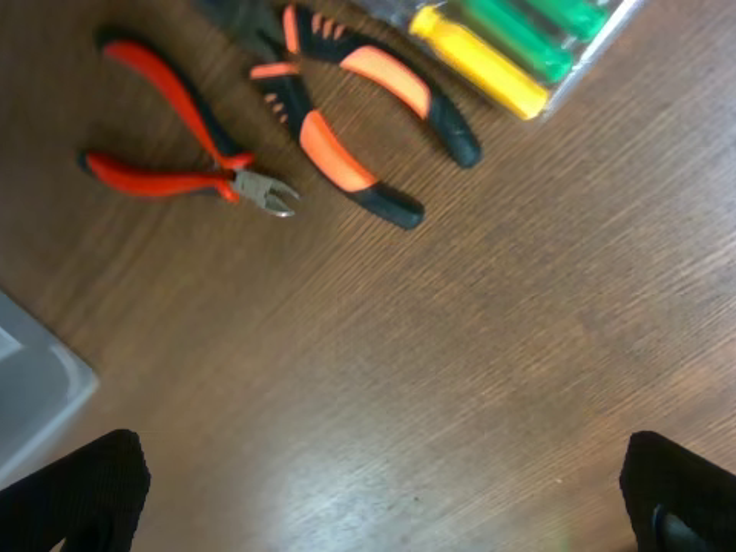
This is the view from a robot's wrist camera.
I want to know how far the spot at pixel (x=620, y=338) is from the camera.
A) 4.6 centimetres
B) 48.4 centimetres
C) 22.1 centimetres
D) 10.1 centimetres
C) 22.1 centimetres
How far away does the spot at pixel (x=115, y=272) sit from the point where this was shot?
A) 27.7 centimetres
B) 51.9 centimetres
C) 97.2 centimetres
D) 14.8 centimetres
A) 27.7 centimetres
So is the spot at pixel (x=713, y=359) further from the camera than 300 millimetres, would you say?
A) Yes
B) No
B) No
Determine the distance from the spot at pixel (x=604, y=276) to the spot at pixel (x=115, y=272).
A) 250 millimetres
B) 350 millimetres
A) 250 millimetres
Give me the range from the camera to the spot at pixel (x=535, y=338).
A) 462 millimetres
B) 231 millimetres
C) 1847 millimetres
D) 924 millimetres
B) 231 millimetres
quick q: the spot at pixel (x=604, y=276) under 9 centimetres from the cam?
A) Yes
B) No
B) No
